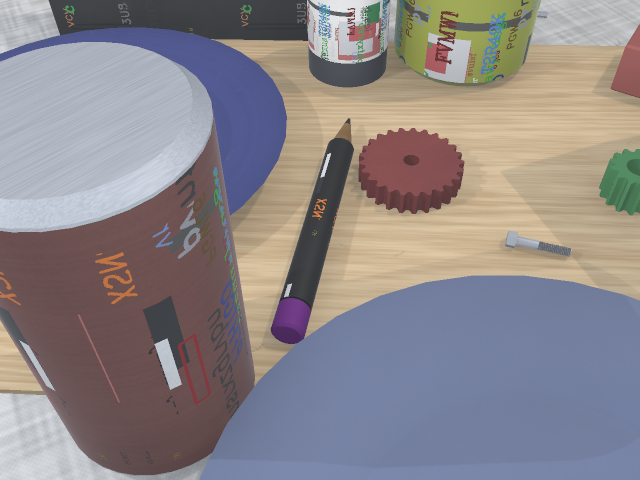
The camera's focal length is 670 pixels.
Please tell me the depth of the can near 121,253 as seen from the camera. A rough figure will do. Seen from the camera, the can near 121,253 lies at a depth of 14cm.
I wonder if the gear near 410,170 is further away from the camera than the spot at pixel 17,129. Yes or no? yes
Depth of the bolt near 535,244 from the viewer? A rough figure will do. Judging by eye, the bolt near 535,244 is 28cm from the camera.
Is the distance from the camera to the marker near 313,241 smaller than the distance from the camera to the spot at pixel 13,22? Yes or no? yes
Does the spot at pixel 454,56 appear closer to the camera than the spot at pixel 153,183 in this picture? Yes or no? no
Are the camera and the spot at pixel 273,64 more than 62cm apart? Yes or no? no
What's the distance to the spot at pixel 241,304 from the camera position? A rough figure will do. The camera sees the spot at pixel 241,304 at a depth of 20cm.
